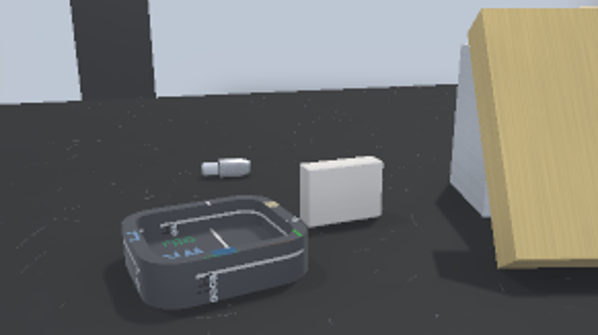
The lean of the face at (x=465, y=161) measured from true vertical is 0 degrees.
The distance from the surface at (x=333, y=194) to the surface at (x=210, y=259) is 11.4 cm.
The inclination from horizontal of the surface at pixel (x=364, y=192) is 90 degrees.
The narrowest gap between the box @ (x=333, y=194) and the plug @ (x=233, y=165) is 10.1 cm.
